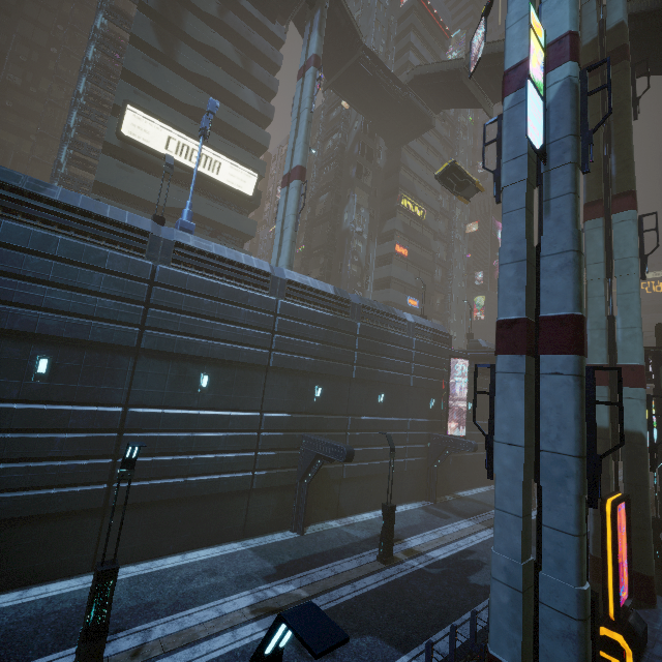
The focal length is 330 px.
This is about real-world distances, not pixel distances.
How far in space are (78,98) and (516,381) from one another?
35203 millimetres

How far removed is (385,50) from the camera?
43125 mm

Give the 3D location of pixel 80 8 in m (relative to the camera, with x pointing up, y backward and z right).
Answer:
(44.29, -45.50, -34.48)

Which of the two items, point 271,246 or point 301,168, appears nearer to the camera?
point 301,168

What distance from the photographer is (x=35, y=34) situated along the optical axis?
42375mm

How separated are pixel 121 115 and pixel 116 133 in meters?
1.38

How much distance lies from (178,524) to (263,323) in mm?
9620

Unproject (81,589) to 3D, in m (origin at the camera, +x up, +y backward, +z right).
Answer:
(-8.75, -11.22, -8.47)

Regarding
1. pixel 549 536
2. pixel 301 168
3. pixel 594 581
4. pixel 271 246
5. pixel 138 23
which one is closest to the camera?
pixel 549 536

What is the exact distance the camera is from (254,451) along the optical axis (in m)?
16.7

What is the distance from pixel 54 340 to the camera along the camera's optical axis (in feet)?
38.9

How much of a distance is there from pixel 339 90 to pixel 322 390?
32.7 meters

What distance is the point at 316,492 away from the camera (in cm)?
1877

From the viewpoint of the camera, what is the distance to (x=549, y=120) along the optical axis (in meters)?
10.2

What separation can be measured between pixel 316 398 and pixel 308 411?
830 mm

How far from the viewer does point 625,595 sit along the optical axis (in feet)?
39.5

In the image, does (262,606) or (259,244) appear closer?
(262,606)

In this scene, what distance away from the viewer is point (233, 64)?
98.1 ft

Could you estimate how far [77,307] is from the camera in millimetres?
12148

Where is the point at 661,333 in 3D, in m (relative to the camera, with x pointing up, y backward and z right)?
(-0.19, -24.58, 24.54)

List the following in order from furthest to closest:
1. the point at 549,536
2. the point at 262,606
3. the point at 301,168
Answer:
the point at 301,168, the point at 262,606, the point at 549,536

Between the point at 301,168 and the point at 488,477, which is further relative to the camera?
the point at 301,168

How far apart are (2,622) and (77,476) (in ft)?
13.0
